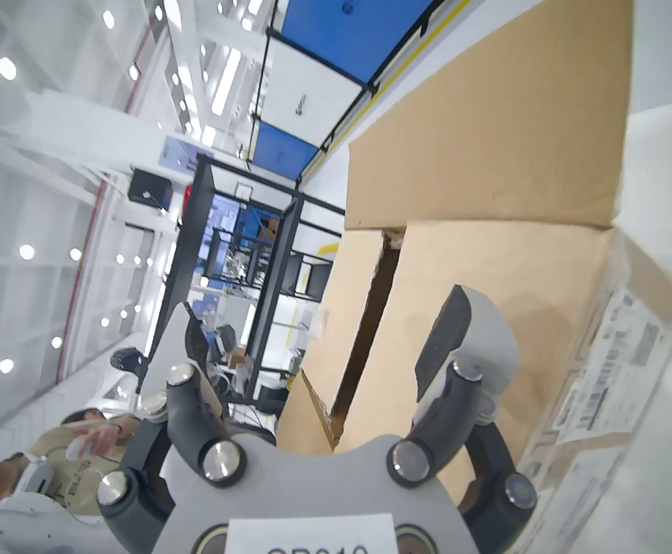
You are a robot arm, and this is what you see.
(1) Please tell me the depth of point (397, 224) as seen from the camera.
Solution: ~24.6 centimeters.
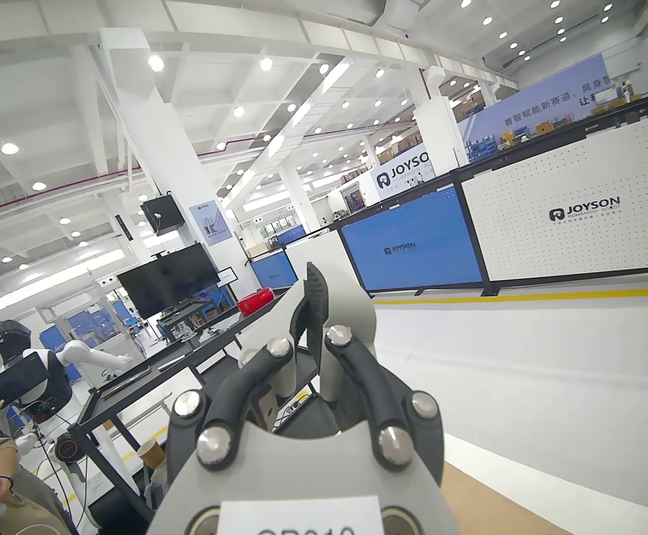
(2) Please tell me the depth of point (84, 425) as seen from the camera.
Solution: ~58.7 centimeters.
